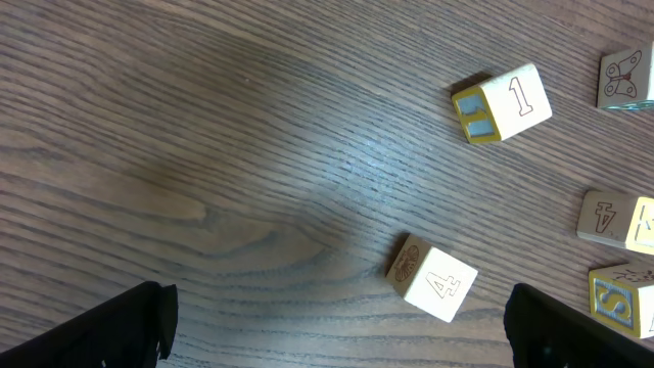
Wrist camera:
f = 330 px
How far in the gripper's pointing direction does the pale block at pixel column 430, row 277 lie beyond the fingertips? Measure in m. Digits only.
0.055

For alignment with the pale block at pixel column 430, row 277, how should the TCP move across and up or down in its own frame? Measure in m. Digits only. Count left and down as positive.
[-0.051, 0.040]

